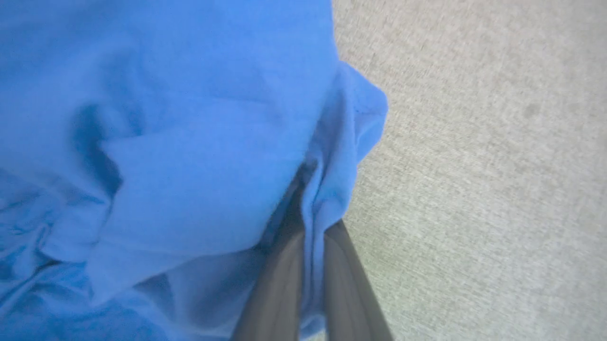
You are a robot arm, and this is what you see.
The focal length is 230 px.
Is the spot at (x=542, y=68) nearer than 6.7 centimeters to the camera or not? Reply YES or NO. NO
Tell me the distance between the spot at (x=506, y=139) and the spot at (x=435, y=205). Measure in centimetres. Just the number. 5.6
Camera-to-spot at (x=501, y=97) range, in centimetres? Just the number. 12.8
Give me the depth of the spot at (x=397, y=283). Measure in centimetres. Just the number. 12.0
Work out how far the spot at (x=541, y=269) is from the camera's viewpoint. Measure in centimetres. Just the number. 12.5
depth from camera for the spot at (x=506, y=139)
Measure in centimetres. Just the number. 12.6
Let me know the depth of the spot at (x=413, y=45). Measure in centimetres. Just the number. 12.6
So how far away from us is the spot at (x=435, y=205) in this picture, in centimetres? Just the number. 12.2
